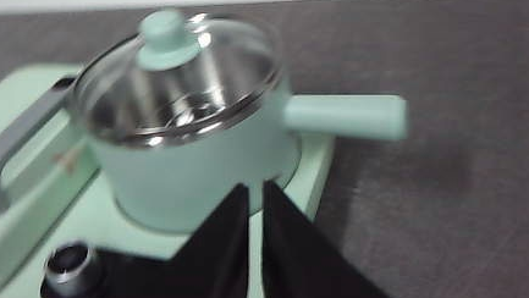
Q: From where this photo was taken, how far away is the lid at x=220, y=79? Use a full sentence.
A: The z-distance from the camera to the lid at x=220, y=79 is 44.0 cm.
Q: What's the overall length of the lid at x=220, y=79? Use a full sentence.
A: The actual length of the lid at x=220, y=79 is close to 15.4 cm.
